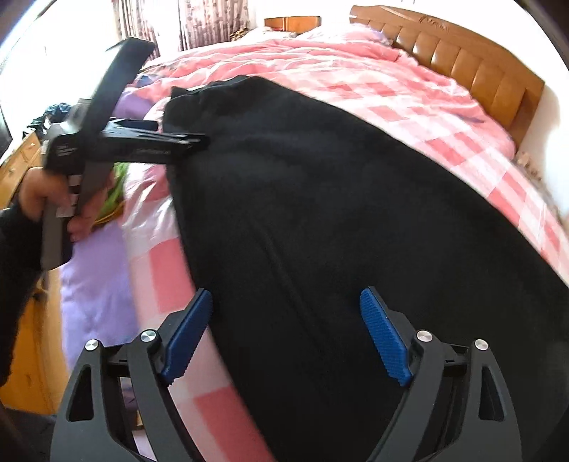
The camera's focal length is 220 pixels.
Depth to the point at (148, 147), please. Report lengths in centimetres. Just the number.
13.8
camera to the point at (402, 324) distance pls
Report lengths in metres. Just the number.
0.078
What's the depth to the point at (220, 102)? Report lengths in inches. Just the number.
9.5
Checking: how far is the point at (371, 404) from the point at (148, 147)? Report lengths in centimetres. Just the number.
22.7
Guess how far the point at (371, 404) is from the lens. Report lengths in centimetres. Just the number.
8.3
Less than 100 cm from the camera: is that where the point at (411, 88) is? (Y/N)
Y
